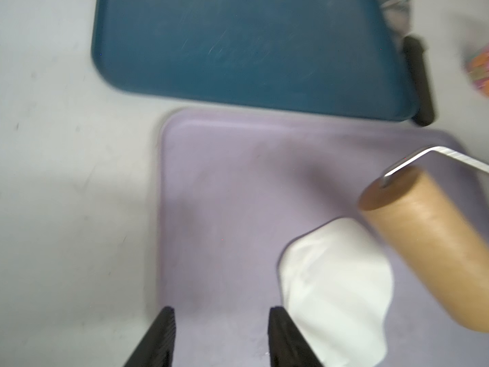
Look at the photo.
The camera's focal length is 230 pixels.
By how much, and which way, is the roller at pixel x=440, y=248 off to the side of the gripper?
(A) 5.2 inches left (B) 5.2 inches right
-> (B)
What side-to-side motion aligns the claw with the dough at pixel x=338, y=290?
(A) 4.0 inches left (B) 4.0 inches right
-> (B)
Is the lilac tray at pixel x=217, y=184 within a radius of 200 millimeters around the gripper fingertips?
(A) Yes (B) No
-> (A)
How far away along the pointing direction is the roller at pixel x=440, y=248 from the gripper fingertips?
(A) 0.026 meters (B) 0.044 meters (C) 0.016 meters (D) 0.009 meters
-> (B)
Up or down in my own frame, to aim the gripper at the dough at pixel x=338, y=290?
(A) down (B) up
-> (A)
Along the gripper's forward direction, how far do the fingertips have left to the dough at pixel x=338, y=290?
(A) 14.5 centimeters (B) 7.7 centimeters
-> (B)
